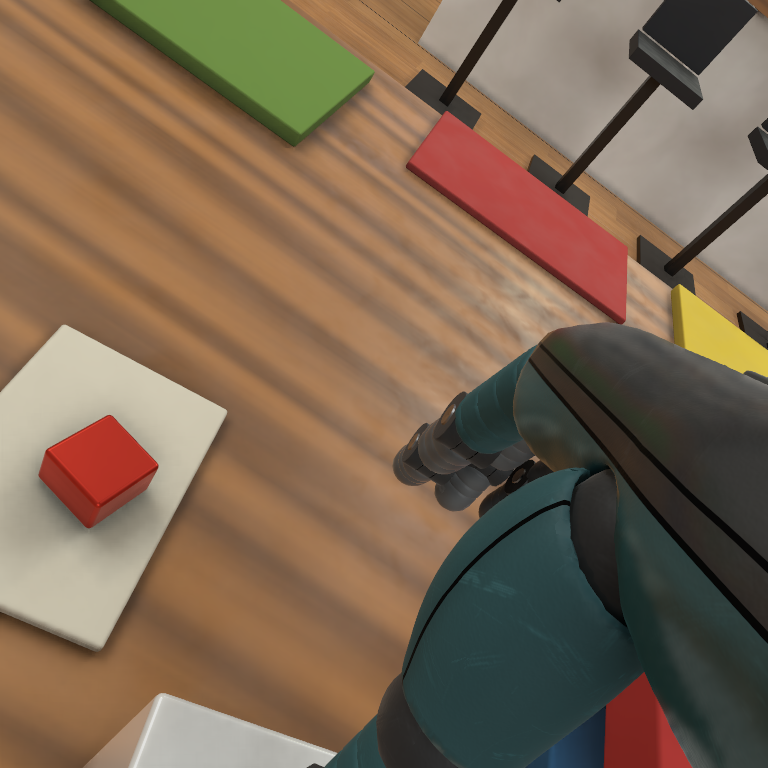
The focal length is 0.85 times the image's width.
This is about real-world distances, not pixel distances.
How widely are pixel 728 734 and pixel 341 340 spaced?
0.372 metres

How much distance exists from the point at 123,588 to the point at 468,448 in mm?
166

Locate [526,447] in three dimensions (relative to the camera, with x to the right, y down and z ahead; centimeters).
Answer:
(4.3, 1.9, 19.7)

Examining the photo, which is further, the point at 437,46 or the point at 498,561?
the point at 437,46

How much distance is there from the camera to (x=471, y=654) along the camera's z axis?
9.0 centimetres

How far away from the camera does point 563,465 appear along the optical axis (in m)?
0.110

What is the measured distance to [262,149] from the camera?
506mm

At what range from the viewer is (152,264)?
1.242 ft

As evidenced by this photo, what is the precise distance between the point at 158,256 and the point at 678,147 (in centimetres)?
338.9

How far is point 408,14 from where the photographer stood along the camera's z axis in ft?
11.254

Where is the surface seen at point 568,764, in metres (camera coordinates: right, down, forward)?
(0.080, 0.165, 0.284)

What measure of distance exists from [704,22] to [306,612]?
3008 millimetres

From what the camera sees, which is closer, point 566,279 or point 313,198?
point 313,198

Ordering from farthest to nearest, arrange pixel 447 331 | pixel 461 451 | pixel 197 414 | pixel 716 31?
pixel 716 31, pixel 447 331, pixel 197 414, pixel 461 451

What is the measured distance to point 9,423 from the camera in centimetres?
27.7

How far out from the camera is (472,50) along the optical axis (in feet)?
8.923

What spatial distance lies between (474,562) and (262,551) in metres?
0.232

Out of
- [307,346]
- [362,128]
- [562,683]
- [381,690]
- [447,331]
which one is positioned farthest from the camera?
[362,128]

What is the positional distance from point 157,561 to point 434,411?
0.205 metres

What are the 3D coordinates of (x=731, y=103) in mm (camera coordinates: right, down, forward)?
(1599, -1291, 3013)

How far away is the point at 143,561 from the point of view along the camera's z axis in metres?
0.271

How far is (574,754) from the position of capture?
288 millimetres
